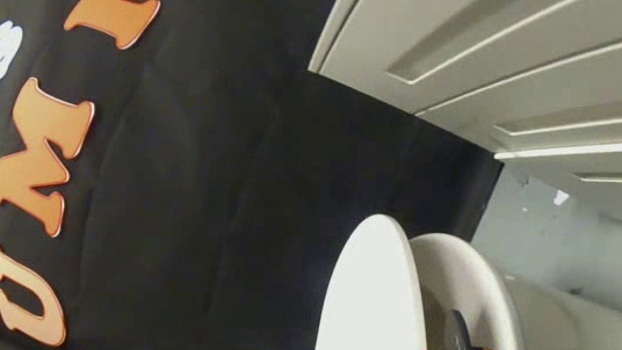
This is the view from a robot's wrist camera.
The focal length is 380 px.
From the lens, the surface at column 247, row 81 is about 93.4 cm away.
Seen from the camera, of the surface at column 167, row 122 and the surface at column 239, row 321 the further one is the surface at column 239, row 321.
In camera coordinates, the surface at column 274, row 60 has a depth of 93.5 cm.
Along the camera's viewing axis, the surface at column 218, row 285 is 102.9 cm out.
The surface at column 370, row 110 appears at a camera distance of 101.2 cm.
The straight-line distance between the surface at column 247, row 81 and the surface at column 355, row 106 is 29.7 cm.
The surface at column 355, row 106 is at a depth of 100.2 cm.
